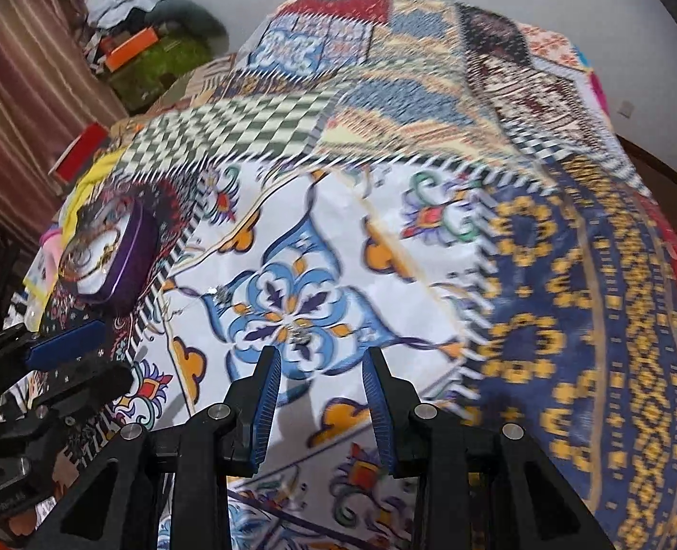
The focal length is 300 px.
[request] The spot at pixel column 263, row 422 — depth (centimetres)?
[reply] 8.0 cm, roughly.
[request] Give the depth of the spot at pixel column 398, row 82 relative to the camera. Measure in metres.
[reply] Its depth is about 0.265 m.
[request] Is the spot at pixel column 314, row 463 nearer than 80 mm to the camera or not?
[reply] No.
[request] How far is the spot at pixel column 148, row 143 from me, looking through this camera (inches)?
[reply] Roughly 10.2 in from the viewpoint.
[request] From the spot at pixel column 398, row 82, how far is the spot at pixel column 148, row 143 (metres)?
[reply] Looks like 0.284 m.
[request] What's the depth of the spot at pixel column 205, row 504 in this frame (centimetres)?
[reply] The spot at pixel column 205, row 504 sits about 4.3 cm away.
